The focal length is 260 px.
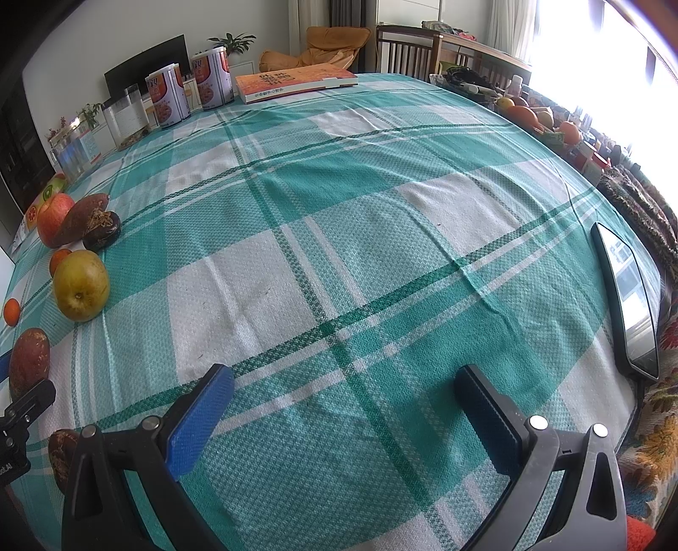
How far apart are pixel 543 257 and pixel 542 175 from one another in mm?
163

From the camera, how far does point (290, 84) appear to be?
0.324m

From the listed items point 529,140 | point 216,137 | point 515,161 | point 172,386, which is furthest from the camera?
point 529,140

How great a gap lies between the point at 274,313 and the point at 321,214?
76mm

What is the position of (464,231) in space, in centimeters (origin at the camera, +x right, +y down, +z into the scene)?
(8.2, -4.1, 15.9)

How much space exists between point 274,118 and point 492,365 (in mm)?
344

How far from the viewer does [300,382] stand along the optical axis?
10.9 cm

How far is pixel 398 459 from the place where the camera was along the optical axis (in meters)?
0.090

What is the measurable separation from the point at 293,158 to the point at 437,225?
0.139 metres

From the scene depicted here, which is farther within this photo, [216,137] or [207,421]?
[216,137]

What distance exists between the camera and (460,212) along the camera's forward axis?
0.559ft

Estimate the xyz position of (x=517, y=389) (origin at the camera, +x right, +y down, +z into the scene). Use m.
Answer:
(0.086, 0.049, 0.102)

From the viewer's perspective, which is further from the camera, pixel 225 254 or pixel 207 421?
pixel 225 254

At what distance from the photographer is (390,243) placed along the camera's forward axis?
152 millimetres

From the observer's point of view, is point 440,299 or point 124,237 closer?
point 440,299

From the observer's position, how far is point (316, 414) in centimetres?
10.1

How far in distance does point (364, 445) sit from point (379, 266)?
0.092m

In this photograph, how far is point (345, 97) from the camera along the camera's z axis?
12.58 inches

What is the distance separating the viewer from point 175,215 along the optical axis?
0.173 meters

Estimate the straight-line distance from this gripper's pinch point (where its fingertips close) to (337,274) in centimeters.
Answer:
4.7

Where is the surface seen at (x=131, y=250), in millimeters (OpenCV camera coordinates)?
(-168, -33, 155)

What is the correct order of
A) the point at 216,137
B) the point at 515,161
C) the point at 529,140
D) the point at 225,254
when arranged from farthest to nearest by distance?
the point at 529,140 → the point at 216,137 → the point at 515,161 → the point at 225,254

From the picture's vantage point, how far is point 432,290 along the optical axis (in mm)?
134

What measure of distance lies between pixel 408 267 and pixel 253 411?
10.8cm

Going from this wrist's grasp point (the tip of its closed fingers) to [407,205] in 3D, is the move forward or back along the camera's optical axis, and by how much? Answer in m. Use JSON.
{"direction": "forward", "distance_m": 0.043}

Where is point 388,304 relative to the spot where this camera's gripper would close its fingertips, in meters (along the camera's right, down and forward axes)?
(0.022, -0.030, 0.001)

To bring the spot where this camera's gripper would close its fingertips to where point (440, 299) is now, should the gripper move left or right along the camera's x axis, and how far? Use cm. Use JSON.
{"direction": "right", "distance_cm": 5.0}
